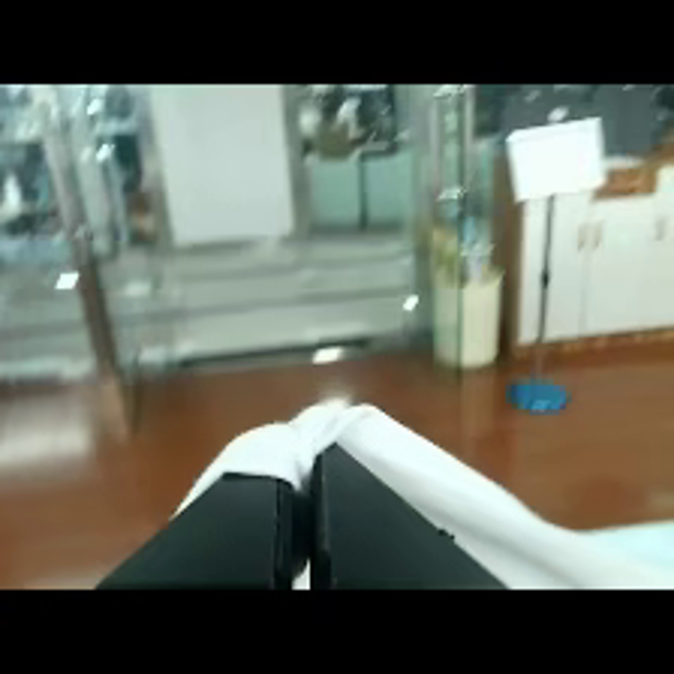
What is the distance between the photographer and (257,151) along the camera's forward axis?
2473 mm

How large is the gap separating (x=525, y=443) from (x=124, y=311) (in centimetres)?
147.0

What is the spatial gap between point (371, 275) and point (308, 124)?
61.2 cm

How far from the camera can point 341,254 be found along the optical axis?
8.862ft

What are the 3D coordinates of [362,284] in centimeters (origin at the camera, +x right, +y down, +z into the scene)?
(18.6, -24.5, 276.0)

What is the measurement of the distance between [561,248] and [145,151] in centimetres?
150.0

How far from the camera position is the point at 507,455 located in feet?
7.018

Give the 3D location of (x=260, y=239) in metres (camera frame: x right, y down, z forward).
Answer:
(-0.195, -0.398, 2.627)

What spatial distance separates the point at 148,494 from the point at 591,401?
4.779 ft

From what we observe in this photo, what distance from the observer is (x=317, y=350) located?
2838 millimetres

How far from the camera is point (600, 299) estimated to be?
2736mm

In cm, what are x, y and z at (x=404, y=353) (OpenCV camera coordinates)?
(35.6, 1.9, 284.0)

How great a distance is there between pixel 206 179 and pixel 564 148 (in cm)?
116.5

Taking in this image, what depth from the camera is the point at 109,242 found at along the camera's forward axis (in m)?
2.524

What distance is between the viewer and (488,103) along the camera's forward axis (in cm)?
241.6

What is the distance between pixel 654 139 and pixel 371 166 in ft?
3.260

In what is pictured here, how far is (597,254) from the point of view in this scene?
2654 millimetres

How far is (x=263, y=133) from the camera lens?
8.029ft
